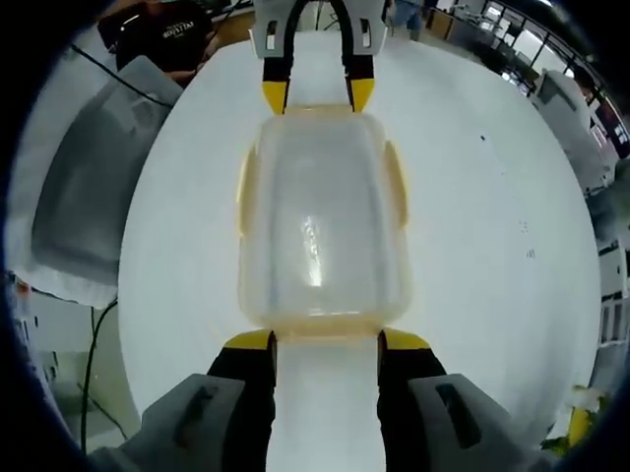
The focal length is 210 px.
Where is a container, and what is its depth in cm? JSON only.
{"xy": [319, 227], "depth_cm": 19.2}
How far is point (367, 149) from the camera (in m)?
0.23
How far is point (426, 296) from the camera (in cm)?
18.2
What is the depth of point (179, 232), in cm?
20.2
